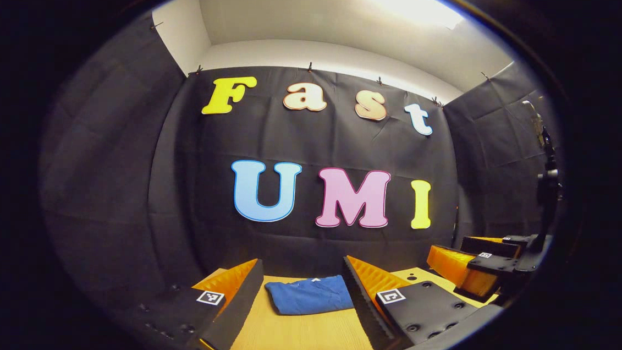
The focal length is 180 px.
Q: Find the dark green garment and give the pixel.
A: Not visible
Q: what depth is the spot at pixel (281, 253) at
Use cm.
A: Approx. 73.7cm
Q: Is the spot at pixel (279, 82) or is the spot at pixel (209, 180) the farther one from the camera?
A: The spot at pixel (279, 82)
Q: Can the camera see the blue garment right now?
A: Yes
